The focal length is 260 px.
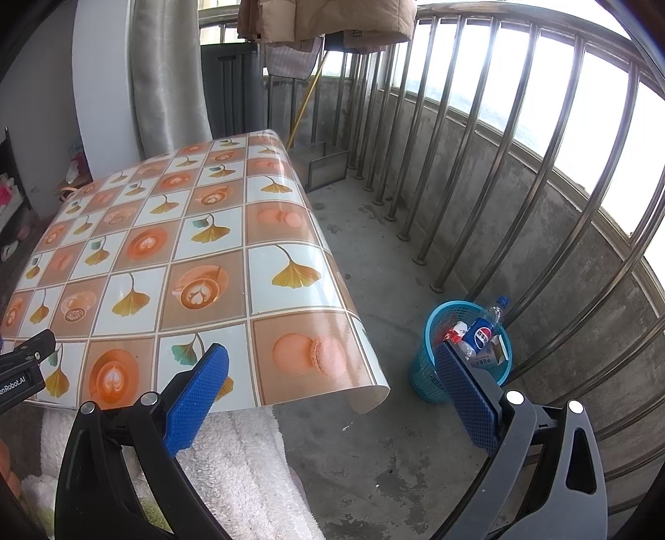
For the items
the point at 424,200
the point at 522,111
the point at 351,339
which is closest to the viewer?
the point at 351,339

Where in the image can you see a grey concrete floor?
[374,266]

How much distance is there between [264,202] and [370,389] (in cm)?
28.8

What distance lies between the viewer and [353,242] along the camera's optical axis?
3.538 feet

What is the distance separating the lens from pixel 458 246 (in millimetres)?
806

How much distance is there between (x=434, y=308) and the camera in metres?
0.88

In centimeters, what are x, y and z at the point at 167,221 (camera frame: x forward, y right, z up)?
(31.4, -24.1, 7.5)

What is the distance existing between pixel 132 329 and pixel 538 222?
35.90 inches

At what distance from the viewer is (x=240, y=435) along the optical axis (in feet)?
0.69

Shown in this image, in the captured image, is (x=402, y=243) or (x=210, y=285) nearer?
(x=210, y=285)

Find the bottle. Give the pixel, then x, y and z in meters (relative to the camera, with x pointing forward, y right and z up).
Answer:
[482, 335], at (0.514, 0.357, -0.148)

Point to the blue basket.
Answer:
(432,374)

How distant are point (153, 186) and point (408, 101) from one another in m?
1.07

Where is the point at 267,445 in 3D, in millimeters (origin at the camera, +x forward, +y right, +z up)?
(229, -71, -191)

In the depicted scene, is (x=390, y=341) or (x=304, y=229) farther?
(x=390, y=341)

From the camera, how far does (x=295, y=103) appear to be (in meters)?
1.42

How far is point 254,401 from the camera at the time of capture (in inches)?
6.60

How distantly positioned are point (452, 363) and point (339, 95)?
1849mm

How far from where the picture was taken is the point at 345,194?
4.483 ft

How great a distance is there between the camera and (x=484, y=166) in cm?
73.1
